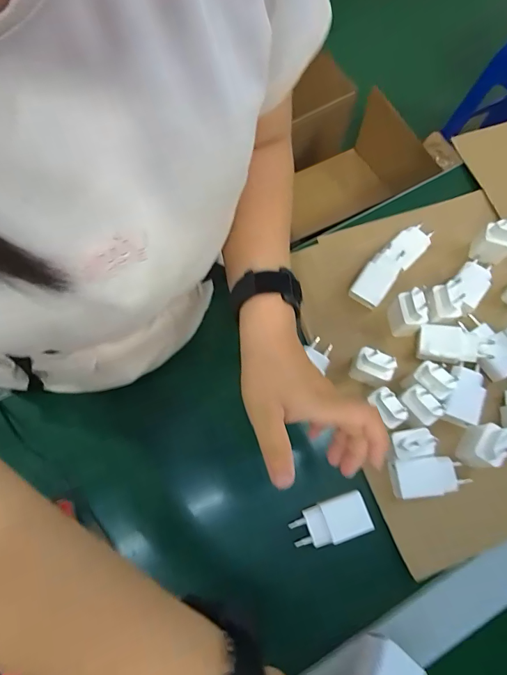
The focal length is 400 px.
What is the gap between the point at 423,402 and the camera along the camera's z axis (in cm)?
40.1

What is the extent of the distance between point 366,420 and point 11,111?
10.07 inches

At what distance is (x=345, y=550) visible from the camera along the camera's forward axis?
1.412 feet

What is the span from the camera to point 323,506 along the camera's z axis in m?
0.408

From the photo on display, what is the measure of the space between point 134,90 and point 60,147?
1.59 inches

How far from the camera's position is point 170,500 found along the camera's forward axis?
49.2 centimetres

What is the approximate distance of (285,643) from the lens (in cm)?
40.1

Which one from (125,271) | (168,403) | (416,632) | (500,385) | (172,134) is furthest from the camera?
(168,403)

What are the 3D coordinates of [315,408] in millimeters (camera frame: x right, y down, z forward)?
(43, 49, 276)

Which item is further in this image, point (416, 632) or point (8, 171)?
point (416, 632)

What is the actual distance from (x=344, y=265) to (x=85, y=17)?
0.411 m

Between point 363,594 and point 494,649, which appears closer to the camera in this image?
point 363,594

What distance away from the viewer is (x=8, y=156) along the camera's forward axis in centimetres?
15.6

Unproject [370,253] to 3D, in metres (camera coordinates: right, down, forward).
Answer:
(0.153, -0.110, 0.523)

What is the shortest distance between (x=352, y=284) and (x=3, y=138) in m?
0.392

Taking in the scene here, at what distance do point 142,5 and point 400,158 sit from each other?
3.084 feet

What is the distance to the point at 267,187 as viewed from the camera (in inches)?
13.24

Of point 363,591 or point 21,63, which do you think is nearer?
point 21,63

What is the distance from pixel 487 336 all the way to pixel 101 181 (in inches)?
17.60

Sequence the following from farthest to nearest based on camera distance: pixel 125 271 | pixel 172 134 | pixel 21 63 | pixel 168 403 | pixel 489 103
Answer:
pixel 489 103 > pixel 168 403 > pixel 125 271 > pixel 172 134 > pixel 21 63

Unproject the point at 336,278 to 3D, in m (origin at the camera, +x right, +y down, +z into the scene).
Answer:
(0.106, -0.077, 0.513)

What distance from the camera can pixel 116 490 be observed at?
472mm

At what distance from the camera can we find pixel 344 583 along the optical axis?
1.363 feet
